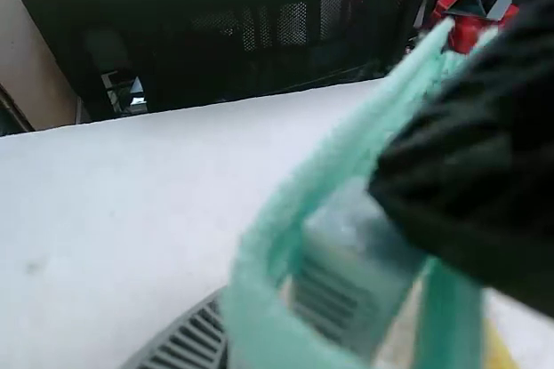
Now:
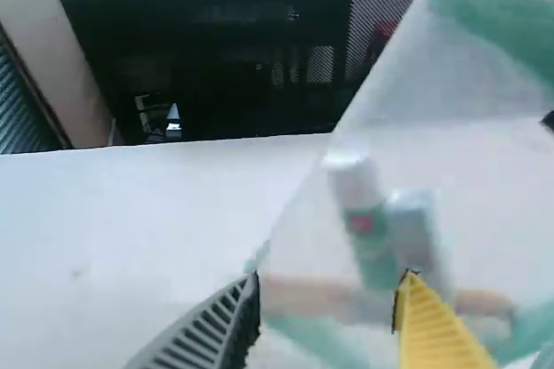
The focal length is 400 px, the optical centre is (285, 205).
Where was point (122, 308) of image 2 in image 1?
[85, 300]
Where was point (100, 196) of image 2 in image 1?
[57, 180]
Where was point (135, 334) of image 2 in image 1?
[101, 329]
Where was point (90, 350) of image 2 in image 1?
[51, 350]
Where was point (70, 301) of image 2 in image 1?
[28, 298]
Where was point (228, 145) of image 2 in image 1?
[197, 115]
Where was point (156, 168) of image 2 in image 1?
[118, 146]
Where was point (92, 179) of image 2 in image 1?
[48, 162]
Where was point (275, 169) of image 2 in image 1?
[249, 138]
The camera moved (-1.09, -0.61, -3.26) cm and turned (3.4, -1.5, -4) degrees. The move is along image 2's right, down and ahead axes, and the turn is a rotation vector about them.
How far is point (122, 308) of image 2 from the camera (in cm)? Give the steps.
Same point in image 1: (85, 300)
Lens distortion: small
With the camera's turn undone = (85, 300) rotated by (-3.4, 1.5, 4) degrees = (88, 310)
Parallax in x = 88 - 122 = -34 px
Pixels from centre = 88 - 285 = -197 px
Depth = (focal length * move right - pixels from centre * move ahead) / parallax = (400 * (-1.09) - (-197) * (-3.26)) / (-34) = (-436 - 642.22) / (-34) = -1078.22 / (-34) = 31.7 cm
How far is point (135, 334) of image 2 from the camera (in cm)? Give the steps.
Same point in image 1: (101, 329)
Lens distortion: small
With the camera's turn undone = (101, 329) rotated by (-3.4, 1.5, 4) degrees = (101, 341)
Parallax in x = 101 - 135 = -34 px
Pixels from centre = 101 - 285 = -184 px
Depth = (focal length * move right - pixels from centre * move ahead) / parallax = (400 * (-1.09) - (-184) * (-3.26)) / (-34) = (-436 - 599.84) / (-34) = -1035.84 / (-34) = 30.5 cm
